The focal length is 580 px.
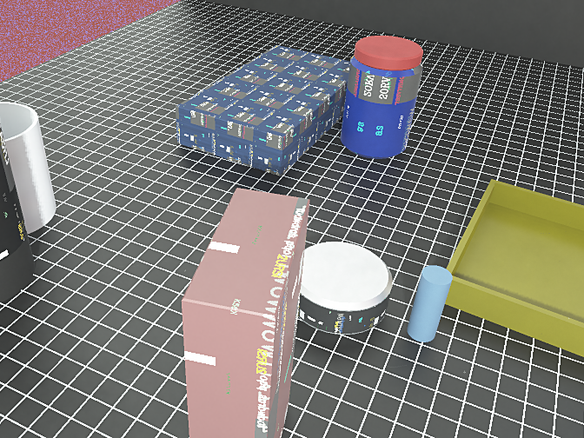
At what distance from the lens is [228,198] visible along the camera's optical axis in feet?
2.05

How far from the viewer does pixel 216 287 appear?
251 millimetres

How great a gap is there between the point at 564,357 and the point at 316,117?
0.38m

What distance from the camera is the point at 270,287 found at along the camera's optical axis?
0.25 metres

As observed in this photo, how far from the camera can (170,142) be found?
715 mm

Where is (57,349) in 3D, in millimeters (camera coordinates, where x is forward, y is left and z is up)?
(440, 181, -101)

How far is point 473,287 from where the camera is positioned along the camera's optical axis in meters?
0.49

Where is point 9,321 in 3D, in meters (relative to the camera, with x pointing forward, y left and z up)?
(0.460, 0.229, -0.083)

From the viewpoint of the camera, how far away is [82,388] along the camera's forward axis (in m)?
0.41

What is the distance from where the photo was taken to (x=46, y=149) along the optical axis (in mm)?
682

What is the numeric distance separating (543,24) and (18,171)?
34.10 inches

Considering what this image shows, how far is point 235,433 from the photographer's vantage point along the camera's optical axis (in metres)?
0.29

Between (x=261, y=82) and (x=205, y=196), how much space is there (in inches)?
8.17

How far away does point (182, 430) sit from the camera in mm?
393

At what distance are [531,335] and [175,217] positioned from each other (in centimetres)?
34.2

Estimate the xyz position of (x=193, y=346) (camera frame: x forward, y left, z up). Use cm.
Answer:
(25.9, 4.4, -5.7)

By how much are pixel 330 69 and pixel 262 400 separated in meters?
0.61
